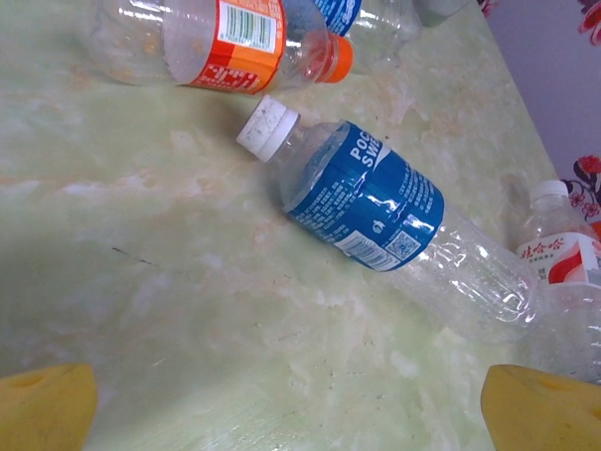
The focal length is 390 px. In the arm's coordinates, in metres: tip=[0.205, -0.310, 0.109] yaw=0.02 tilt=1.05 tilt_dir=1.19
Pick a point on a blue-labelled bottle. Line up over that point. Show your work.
Blue-labelled bottle: at (348, 188)
Where the gripper would land: (162, 378)
Error right in the image ≈ 0.062 m
Error up in the image ≈ 0.089 m
Image right, in the arm's axes = (cos(yaw), sin(yaw)) = (cos(0.02), sin(0.02)) = (1.000, 0.020)
Image up, in the arm's axes = (-sin(yaw), cos(yaw)) = (-0.020, 1.000)
Move = error right × image right + error up × image up = 0.062 × (1.000, 0.020) + 0.089 × (-0.020, 1.000) = (0.060, 0.090) m
Target = tip + move = (0.205, -0.310) + (0.060, 0.090) = (0.265, -0.220) m
Distance to move = √(0.060² + 0.090²) = 0.108 m
Lined up already (within 0.02 m)? 0.108 ≥ 0.02, so no
